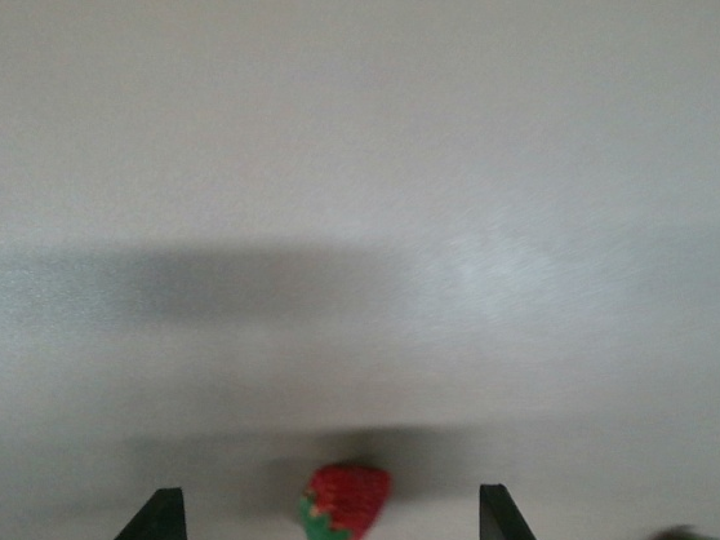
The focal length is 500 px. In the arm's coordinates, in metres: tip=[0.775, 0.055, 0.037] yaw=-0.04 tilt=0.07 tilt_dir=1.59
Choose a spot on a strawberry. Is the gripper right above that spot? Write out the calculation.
Strawberry: at (343, 498)
Where the gripper would land: (339, 452)
Offset right in the picture ≈ 0.003 m
Offset up in the picture ≈ -0.011 m
Picture right, in the arm's axes = (cos(yaw), sin(yaw)) = (cos(-0.04), sin(-0.04)) = (0.999, -0.040)
Picture up, in the arm's axes = (-sin(yaw), cos(yaw)) = (0.040, 0.999)
Move = offset right × picture right + offset up × picture up = 0.003 × (0.999, -0.040) + (-0.011) × (0.040, 0.999) = (0.003, -0.011) m
Target = tip + move = (0.775, 0.055) + (0.003, -0.011) = (0.778, 0.044) m
Distance to move = √(0.003² + (-0.011)²) = 0.011 m
Lined up (within 0.02 m)? 0.011 < 0.02, so yes
